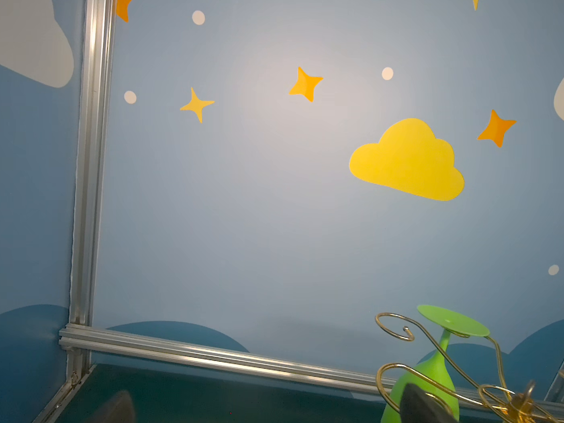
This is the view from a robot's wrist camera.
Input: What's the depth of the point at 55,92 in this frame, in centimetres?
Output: Estimated at 41.0 cm.
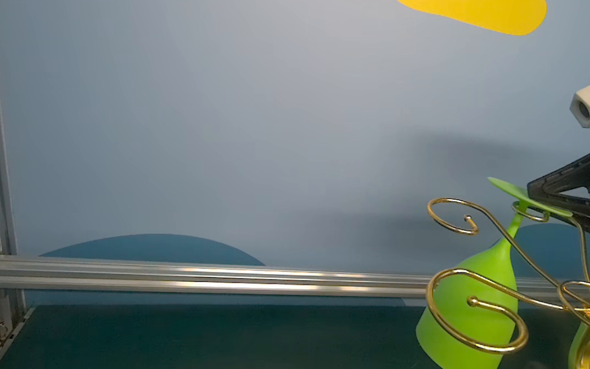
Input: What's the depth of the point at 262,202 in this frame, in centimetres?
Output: Estimated at 57.7 cm.
